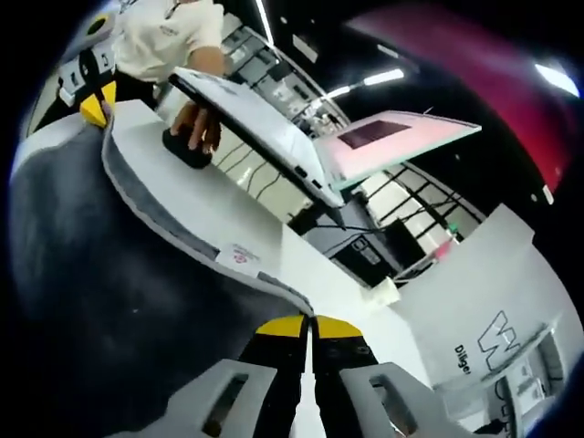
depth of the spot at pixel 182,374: 0.09 meters
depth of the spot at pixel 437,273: 2.00 meters
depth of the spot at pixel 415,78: 2.23 meters
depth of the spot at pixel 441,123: 0.22 meters
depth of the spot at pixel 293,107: 4.37 meters
